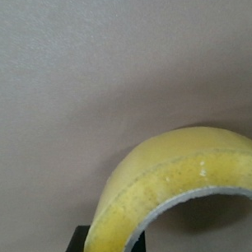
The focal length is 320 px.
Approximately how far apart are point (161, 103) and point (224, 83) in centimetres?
3.8

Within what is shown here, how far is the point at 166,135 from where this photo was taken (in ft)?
0.550

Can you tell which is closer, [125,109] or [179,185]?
[179,185]

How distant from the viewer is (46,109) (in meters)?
0.200

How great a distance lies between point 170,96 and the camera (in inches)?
7.45

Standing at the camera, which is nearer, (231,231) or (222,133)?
(222,133)

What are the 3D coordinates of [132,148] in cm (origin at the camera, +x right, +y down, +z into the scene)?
(0.4, 1.4, 19.8)

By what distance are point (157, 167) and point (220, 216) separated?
4.11 inches

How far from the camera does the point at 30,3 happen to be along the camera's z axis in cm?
18.7

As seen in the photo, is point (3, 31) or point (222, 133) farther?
point (3, 31)

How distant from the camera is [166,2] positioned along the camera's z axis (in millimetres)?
179

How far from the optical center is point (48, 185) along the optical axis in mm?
210

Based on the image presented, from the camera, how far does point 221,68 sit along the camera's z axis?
0.183 m

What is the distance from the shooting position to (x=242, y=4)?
0.174m

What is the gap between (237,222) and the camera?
0.198 metres

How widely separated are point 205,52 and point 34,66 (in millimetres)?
102

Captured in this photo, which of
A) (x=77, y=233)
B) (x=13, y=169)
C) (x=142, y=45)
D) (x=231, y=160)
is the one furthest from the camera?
(x=13, y=169)

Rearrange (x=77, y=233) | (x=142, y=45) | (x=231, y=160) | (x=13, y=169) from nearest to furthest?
(x=231, y=160) < (x=77, y=233) < (x=142, y=45) < (x=13, y=169)

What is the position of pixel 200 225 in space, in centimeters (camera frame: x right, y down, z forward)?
(4.8, 6.4, 20.2)

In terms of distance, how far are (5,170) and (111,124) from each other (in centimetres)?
7.9

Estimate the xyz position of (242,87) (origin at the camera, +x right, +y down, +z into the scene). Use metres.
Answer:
(0.068, -0.023, 0.183)

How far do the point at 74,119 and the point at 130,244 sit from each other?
0.099 m

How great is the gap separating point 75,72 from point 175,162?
0.103 metres
